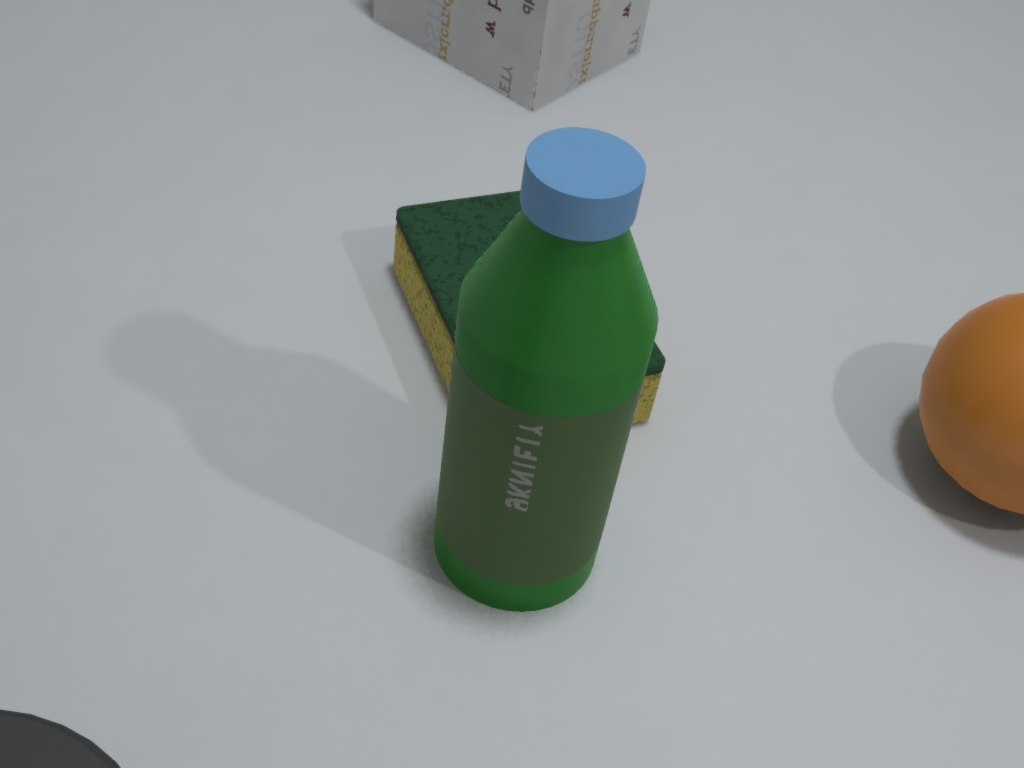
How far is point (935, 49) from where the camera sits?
0.683m

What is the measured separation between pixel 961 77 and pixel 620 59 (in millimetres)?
196

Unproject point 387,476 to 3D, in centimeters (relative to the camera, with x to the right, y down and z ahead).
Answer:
(-4.4, 3.2, 41.8)

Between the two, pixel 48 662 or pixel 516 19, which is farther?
pixel 516 19

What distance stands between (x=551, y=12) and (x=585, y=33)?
3.8cm

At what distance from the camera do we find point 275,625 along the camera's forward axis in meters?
0.371

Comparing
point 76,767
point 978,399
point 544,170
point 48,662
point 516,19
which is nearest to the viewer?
point 76,767

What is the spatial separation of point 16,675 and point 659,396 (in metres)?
0.245

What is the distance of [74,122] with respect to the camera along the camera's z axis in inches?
21.36

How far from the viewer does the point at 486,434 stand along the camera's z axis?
1.089 ft

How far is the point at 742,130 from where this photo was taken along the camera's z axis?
60.0 centimetres

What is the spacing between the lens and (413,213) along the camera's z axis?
1.545 ft

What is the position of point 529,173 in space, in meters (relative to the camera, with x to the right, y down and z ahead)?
(0.004, -0.051, 0.289)

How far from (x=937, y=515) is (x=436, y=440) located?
184mm

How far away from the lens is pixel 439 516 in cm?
38.2

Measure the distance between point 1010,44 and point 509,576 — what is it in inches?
20.06

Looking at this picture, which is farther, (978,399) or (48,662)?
(978,399)

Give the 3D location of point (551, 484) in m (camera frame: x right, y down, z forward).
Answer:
(0.011, 0.029, 0.339)

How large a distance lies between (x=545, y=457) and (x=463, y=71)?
33.4 cm

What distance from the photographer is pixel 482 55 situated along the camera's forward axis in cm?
59.4

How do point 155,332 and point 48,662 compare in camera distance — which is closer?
point 48,662

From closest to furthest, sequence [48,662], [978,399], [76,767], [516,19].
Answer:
[76,767], [48,662], [978,399], [516,19]

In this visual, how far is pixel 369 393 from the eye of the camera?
17.51 inches
